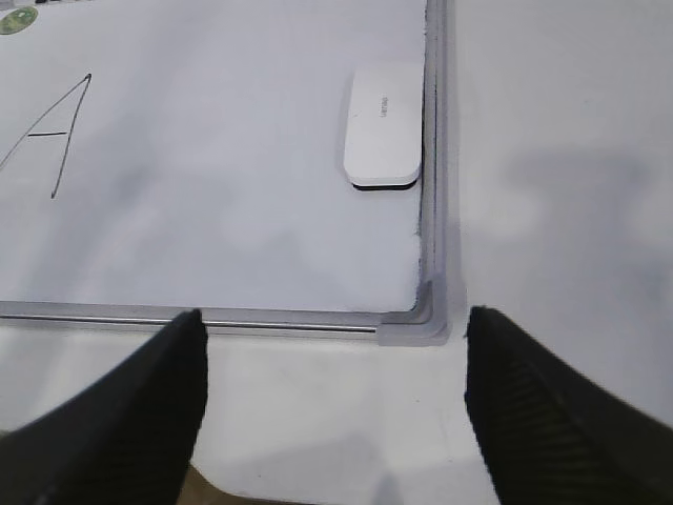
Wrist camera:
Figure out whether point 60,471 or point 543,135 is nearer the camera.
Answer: point 60,471
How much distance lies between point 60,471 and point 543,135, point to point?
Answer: 42.2 cm
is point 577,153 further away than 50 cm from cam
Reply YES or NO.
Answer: NO
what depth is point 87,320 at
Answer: 38.8 cm
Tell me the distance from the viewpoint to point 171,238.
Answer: 41.8 cm
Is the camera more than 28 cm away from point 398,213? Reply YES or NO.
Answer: YES
